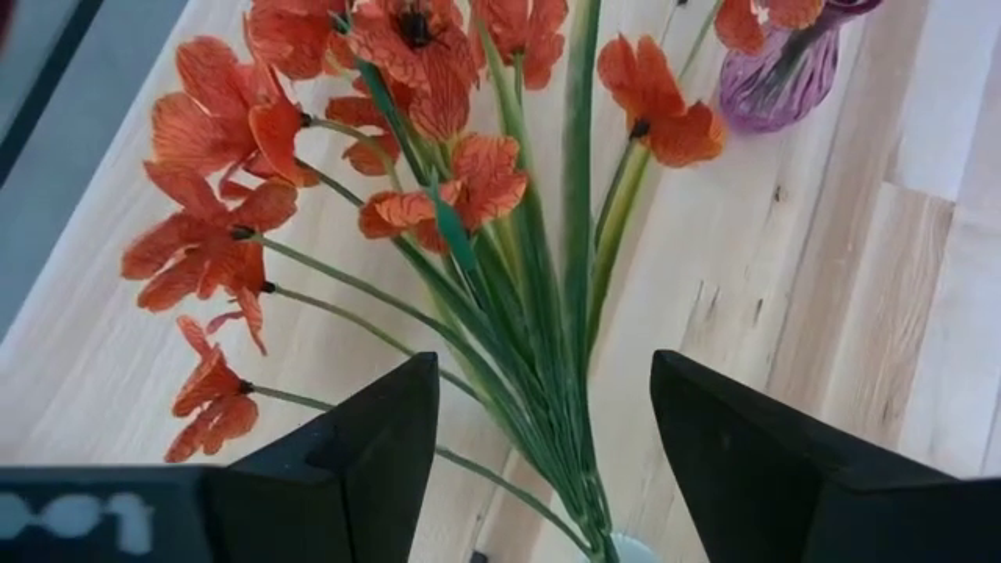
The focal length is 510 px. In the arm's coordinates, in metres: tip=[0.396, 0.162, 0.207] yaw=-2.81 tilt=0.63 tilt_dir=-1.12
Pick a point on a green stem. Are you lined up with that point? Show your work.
Green stem: at (466, 463)
Where the gripper would land, going straight down: (552, 409)
Offset right in the picture ≈ -0.053 m
Offset up in the picture ≈ -0.032 m
Picture right, in the arm's axes = (cos(yaw), sin(yaw)) = (cos(-2.81), sin(-2.81)) = (-0.946, -0.326)
Picture up, in the arm's axes = (-sin(yaw), cos(yaw)) = (0.326, -0.946)
Move = offset right × picture right + offset up × picture up = -0.053 × (-0.946, -0.326) + (-0.032) × (0.326, -0.946) = (0.040, 0.048) m
New position = tip + move = (0.396, 0.162) + (0.040, 0.048) = (0.436, 0.210) m
Distance to move = √(0.040² + 0.048²) = 0.062 m
Lined up (within 0.02 m)? 0.062 ≥ 0.02, so no
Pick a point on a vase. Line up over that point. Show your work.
Vase: at (776, 83)
Where the gripper would land, going straight down: (552, 409)
Offset right in the picture ≈ 0.132 m
Offset up in the picture ≈ 0.177 m
Picture right, in the arm's axes = (cos(yaw), sin(yaw)) = (cos(-2.81), sin(-2.81)) = (-0.946, -0.326)
Picture up, in the arm's axes = (-sin(yaw), cos(yaw)) = (0.326, -0.946)
Move = offset right × picture right + offset up × picture up = 0.132 × (-0.946, -0.326) + 0.177 × (0.326, -0.946) = (-0.067, -0.210) m
New position = tip + move = (0.396, 0.162) + (-0.067, -0.210) = (0.329, -0.048) m
Distance to move = √((-0.067)² + (-0.210)²) = 0.220 m
Already lined up (within 0.02 m)? 0.220 ≥ 0.02, so no
